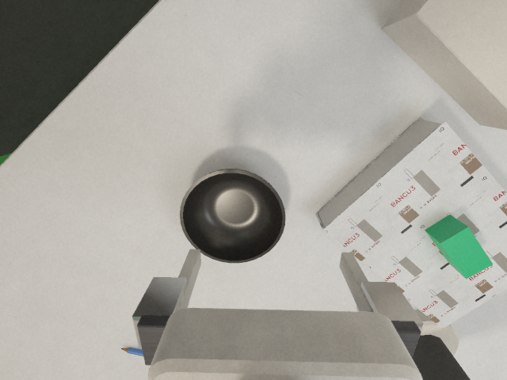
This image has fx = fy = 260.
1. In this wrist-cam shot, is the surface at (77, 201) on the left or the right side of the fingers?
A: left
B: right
A: left
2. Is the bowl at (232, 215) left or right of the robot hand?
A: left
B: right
A: left
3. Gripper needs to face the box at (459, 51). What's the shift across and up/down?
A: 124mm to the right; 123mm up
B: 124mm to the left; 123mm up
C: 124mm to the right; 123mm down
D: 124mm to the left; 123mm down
A: 124mm to the right; 123mm up
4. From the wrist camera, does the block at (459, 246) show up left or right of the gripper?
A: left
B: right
B: right
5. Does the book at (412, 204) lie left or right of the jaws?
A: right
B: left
A: right
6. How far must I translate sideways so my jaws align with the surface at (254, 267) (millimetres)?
11mm to the left
